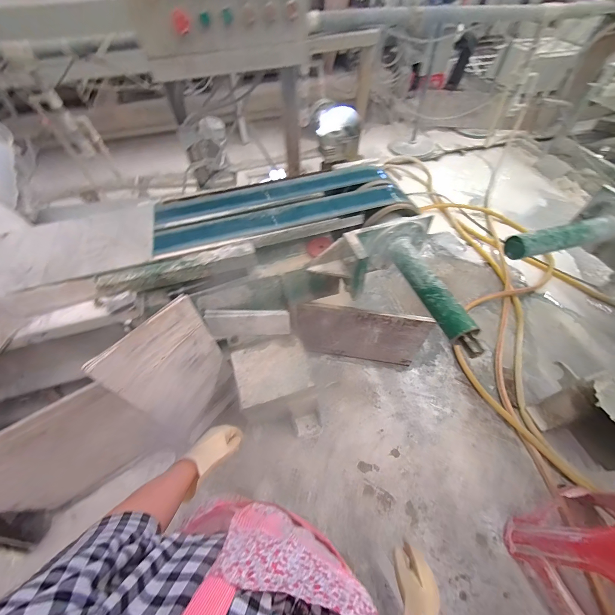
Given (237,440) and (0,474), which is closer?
(237,440)

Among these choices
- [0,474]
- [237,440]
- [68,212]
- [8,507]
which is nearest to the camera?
[237,440]

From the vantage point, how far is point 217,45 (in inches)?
26.64

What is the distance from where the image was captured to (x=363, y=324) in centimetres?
123.2

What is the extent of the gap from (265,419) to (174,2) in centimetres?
134.6

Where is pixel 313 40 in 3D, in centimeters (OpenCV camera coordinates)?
(3.9, -170.5, 180.2)

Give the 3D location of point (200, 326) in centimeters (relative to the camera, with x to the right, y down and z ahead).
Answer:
(-35.9, 6.4, 94.8)

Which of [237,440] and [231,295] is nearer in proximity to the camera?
[237,440]

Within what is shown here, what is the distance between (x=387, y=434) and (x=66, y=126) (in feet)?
9.588

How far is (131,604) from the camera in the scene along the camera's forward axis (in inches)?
7.20

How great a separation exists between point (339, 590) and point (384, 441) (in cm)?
110.7

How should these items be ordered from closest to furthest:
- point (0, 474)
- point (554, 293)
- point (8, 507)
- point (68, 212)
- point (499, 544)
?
1. point (0, 474)
2. point (8, 507)
3. point (499, 544)
4. point (68, 212)
5. point (554, 293)

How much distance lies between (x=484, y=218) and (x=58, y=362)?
103.41 inches

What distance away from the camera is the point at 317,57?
1.890 metres

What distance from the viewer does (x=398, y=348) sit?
132.6cm

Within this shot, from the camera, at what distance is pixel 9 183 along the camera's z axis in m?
1.012

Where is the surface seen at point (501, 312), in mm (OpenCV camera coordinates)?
(1108, 27, 1615)

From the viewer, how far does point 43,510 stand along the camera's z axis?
1048mm

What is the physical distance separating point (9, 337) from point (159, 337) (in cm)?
38.8

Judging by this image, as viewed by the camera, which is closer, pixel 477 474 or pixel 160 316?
pixel 160 316

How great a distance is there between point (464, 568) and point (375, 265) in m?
1.140

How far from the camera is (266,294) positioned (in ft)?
3.509

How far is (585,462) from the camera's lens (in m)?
1.177
